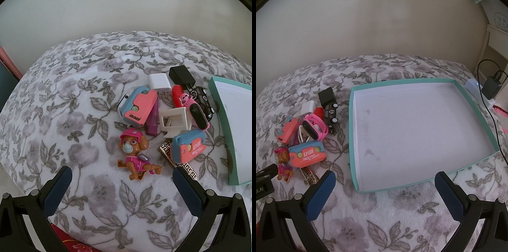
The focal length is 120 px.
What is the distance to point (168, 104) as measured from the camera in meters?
0.218

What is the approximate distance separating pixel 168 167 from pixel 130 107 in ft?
0.366

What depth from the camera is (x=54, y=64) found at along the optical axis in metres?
0.382

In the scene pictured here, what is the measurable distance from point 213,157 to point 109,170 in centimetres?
18.3

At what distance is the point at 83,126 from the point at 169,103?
174 mm

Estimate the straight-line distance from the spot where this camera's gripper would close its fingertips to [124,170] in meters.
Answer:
0.057

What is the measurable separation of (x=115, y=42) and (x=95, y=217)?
513 mm

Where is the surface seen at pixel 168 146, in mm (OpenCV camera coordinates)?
(66, 31, 171)

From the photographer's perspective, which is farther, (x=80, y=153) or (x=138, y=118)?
(x=80, y=153)

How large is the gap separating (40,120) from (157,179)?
30.2 centimetres

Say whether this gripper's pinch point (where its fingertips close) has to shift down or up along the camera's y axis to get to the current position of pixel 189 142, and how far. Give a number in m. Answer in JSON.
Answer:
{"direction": "up", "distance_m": 0.022}

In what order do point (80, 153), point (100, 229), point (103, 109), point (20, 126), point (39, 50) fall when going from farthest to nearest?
point (39, 50) → point (20, 126) → point (103, 109) → point (80, 153) → point (100, 229)

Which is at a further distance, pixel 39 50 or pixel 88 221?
pixel 39 50

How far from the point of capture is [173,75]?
227mm

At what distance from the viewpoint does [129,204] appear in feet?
0.502

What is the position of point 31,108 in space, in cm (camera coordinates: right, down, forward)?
(-29.9, -6.2, 28.9)

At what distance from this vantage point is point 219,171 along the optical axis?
0.487ft

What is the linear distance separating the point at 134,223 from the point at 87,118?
8.29 inches

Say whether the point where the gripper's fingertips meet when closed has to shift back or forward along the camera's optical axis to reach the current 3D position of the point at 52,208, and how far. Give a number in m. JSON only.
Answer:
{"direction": "back", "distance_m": 0.071}

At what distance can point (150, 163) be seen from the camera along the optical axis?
177 mm

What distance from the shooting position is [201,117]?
5.81 inches

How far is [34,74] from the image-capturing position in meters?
0.399

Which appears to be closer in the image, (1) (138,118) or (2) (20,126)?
(1) (138,118)

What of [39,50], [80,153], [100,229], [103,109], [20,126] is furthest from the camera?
[39,50]

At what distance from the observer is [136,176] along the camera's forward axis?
0.501 ft

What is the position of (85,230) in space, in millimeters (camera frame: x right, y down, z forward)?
(-68, 177, 137)

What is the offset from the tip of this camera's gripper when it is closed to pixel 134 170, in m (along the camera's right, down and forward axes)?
(0.017, 0.018, 0.028)
